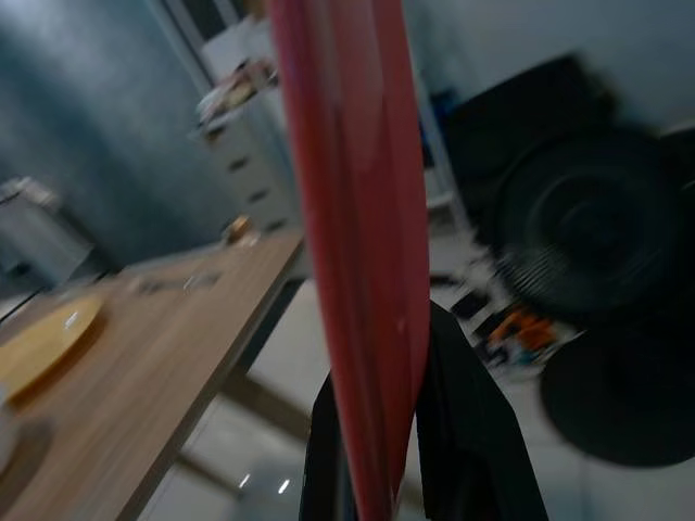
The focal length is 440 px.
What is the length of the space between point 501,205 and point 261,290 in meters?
0.410

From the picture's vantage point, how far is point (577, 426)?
2.836ft

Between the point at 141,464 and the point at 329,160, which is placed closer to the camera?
the point at 329,160

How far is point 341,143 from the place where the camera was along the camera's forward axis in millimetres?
72

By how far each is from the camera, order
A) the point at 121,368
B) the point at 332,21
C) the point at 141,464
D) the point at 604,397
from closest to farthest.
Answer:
the point at 332,21 < the point at 141,464 < the point at 121,368 < the point at 604,397

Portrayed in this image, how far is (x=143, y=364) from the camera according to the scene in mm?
403

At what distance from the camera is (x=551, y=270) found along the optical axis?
25.36 inches

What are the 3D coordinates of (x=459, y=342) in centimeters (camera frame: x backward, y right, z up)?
(-9.1, 2.3, -1.8)

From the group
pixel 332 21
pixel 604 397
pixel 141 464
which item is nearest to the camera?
pixel 332 21

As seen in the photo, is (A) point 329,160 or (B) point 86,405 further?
(B) point 86,405

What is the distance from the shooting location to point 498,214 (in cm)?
65.9

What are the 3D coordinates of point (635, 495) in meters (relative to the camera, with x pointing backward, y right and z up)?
(-0.766, 0.498, -0.410)

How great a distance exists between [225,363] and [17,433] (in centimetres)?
21.0

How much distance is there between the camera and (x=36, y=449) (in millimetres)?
361

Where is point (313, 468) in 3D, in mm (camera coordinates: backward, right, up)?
(-72, -5, -34)

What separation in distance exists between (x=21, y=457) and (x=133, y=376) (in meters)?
0.098

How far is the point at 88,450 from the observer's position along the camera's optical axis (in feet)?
1.082

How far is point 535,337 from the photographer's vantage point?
1.085 m

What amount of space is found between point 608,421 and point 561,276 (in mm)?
394

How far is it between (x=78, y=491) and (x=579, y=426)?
0.866 metres

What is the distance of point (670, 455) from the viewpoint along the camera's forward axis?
773 mm

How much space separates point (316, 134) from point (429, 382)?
4.5 centimetres

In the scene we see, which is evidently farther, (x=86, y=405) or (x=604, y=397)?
(x=604, y=397)
